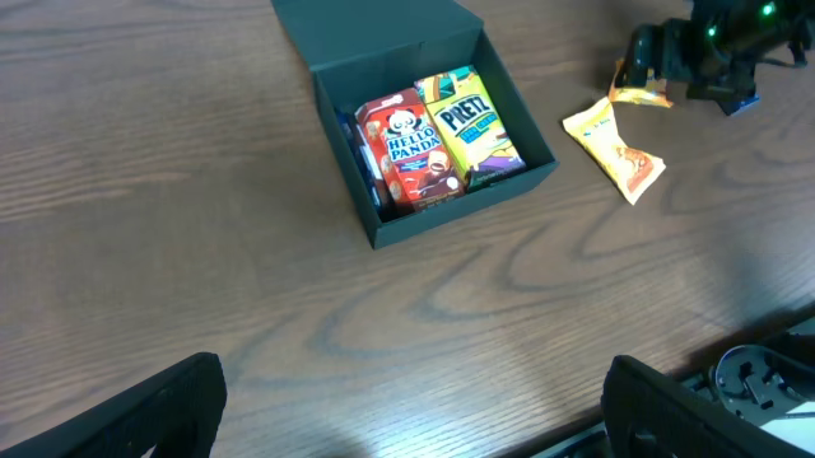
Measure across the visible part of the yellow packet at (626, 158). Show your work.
True span ≈ 11.9 cm
Opposite edges: (585, 112), (650, 185)
Span in pixels = √((650 - 585)² + (185 - 112)²) = 98 px
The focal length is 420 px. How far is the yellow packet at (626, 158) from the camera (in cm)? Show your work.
Depth = focal length × true span / span in pixels = 420 × 11.9 / 98 = 51.0 cm
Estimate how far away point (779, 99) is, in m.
0.58
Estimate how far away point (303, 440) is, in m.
0.39
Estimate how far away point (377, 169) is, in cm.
44.3
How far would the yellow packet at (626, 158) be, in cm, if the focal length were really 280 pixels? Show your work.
Depth = focal length × true span / span in pixels = 280 × 11.9 / 98 = 34.0 cm
